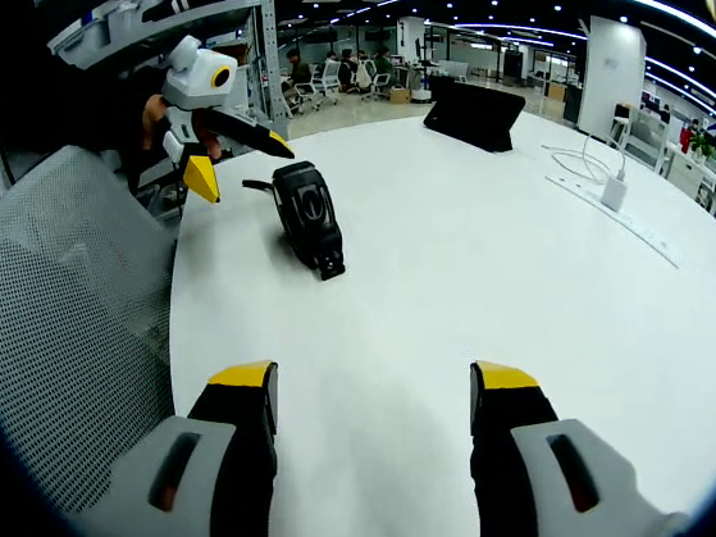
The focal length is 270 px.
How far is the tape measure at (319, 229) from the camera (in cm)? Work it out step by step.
Real span ≈ 10.4 cm
Opposite edges: (275, 171), (343, 261)
Span in pixels = √((343 − 275)² + (261 − 171)²) = 113 px
Depth = focal length × real span / span in pixels = 270 × 10.4 / 113 = 24.8 cm
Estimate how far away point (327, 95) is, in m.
4.385
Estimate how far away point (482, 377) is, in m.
0.088
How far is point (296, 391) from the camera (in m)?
0.160
